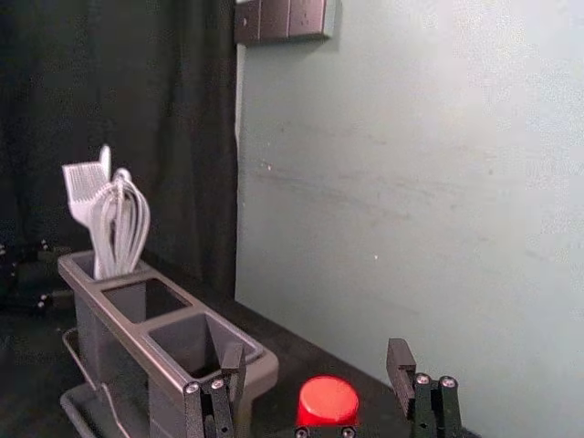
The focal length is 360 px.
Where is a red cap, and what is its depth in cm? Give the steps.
Position in the image: (329, 401)
Endpoints: (299, 401), (358, 401)
Apparent size = 358 − 299 = 59 px
True size ≈ 2.9 cm
Depth = focal length × true size ÷ apparent size = 360 × 2.9 ÷ 59 = 17.7 cm
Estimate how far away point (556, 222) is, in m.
0.547
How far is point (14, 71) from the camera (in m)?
0.682
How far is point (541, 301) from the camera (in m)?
0.576
